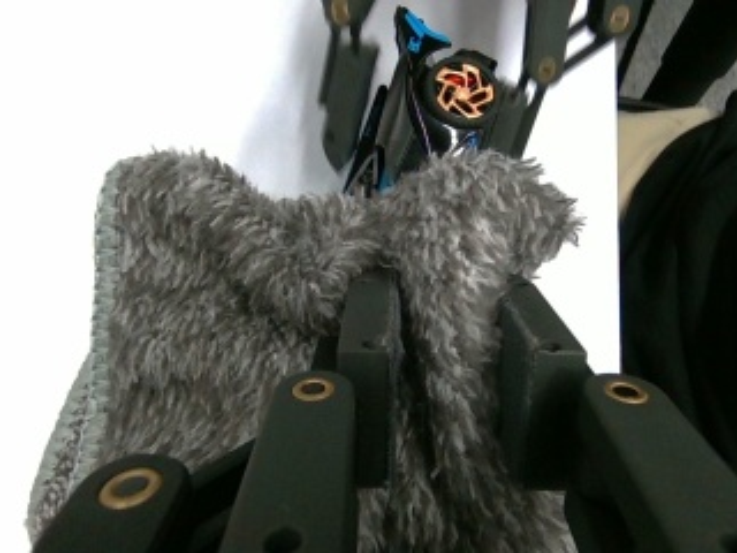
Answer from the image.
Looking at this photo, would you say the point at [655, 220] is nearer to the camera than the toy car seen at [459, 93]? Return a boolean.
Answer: False
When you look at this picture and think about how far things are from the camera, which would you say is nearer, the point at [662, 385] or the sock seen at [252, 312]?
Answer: sock seen at [252, 312]
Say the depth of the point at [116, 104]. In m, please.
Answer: 0.202
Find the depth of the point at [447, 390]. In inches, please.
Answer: 3.2
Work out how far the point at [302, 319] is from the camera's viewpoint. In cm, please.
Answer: 9.5
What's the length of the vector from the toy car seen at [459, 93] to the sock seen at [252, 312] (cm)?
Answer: 8.2
